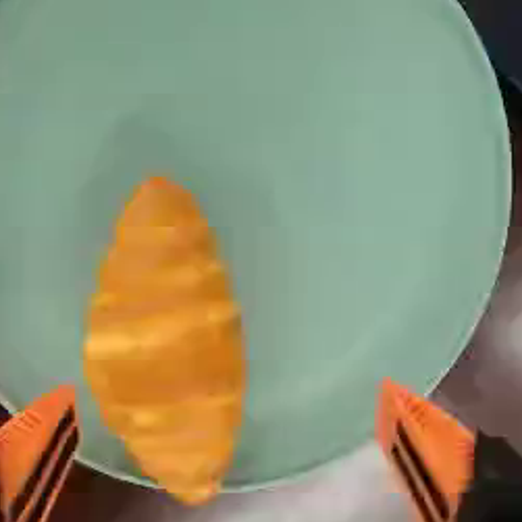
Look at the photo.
**Question:** If a marble started at the croissant and rolled straight toward the left edge of the photo, would it cross the photo's centre line?
**Answer:** No.

**Question:** To move the croissant away from the middle of the image, do I slide it right or left?
**Answer:** Left.

